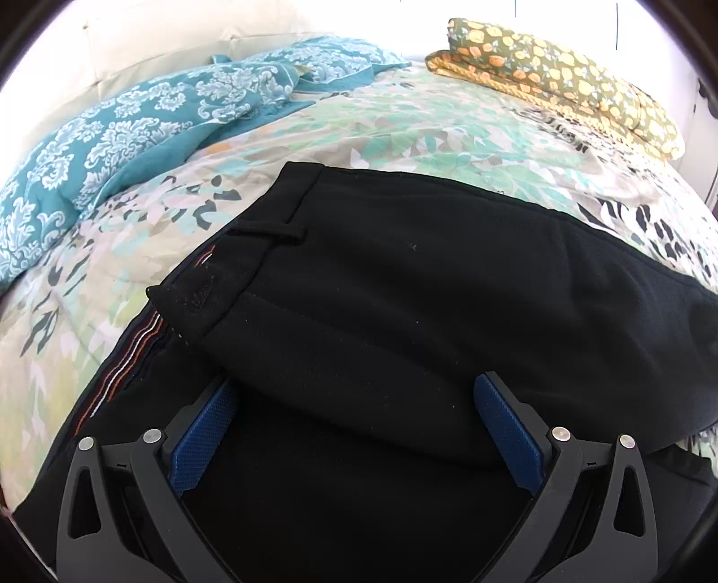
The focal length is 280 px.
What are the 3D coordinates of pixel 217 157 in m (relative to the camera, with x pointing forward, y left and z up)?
(0.277, 0.168, 0.171)

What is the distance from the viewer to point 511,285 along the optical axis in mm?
126

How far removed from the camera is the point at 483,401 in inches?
3.66

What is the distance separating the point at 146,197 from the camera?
23.4 centimetres

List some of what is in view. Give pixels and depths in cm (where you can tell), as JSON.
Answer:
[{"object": "teal damask pillow", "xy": [135, 126]}, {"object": "black pants", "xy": [403, 290], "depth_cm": 12.4}, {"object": "bed", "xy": [426, 129], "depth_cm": 29.5}]

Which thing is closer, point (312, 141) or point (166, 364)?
point (166, 364)

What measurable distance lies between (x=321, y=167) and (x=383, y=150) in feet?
0.27

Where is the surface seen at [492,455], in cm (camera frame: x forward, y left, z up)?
(8.4, -5.2, -6.1)

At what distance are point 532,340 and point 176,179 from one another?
364 millimetres

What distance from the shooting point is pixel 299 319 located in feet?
0.36

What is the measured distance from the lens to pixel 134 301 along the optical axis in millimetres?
140

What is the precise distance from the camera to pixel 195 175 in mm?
253

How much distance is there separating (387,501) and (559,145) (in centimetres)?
52.7

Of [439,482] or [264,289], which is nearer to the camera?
[439,482]

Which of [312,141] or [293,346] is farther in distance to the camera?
[312,141]

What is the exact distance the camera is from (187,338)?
0.09 metres

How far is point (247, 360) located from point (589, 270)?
209 millimetres

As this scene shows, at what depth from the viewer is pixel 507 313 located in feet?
0.38
